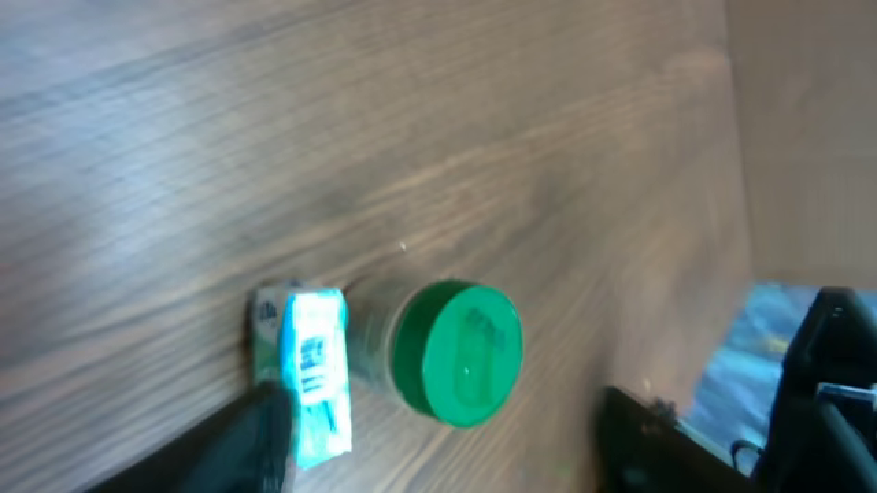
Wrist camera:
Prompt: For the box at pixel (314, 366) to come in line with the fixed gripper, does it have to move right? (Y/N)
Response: Y

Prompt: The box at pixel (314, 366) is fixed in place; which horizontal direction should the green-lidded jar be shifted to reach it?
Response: Left

